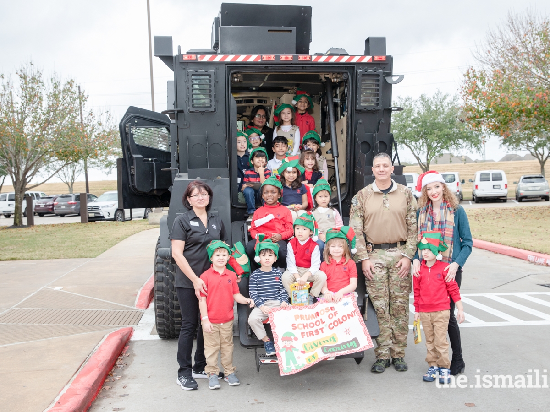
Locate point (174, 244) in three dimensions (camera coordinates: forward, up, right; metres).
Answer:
(4.05, -0.31, -0.80)

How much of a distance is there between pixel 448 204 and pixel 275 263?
5.32 ft

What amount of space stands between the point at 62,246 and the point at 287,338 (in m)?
10.7

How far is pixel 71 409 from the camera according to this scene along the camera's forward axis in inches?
137

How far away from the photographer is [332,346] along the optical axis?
13.3 feet

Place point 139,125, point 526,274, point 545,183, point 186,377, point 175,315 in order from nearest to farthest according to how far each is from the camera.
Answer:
1. point 186,377
2. point 175,315
3. point 139,125
4. point 526,274
5. point 545,183

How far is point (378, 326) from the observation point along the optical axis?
4371 mm

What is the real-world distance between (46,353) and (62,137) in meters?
17.5

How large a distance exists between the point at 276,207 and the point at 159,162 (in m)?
2.63

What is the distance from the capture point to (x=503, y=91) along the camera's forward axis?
602 inches

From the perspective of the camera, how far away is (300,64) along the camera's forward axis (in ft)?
18.1

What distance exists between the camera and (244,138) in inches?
243

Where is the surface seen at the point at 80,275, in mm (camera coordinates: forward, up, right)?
(8946, -1230, -3423)

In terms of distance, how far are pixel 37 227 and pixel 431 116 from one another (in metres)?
28.3

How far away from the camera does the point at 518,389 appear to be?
394 cm

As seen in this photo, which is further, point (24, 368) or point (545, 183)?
point (545, 183)

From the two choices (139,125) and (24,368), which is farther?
(139,125)

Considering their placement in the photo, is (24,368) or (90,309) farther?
(90,309)

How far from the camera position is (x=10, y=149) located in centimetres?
2005

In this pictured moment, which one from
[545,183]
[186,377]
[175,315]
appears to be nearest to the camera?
[186,377]

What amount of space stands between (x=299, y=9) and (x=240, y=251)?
3571 millimetres

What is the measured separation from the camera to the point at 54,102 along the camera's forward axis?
20310mm

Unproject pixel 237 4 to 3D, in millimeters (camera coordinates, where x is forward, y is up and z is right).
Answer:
(6206, 2470, -458)
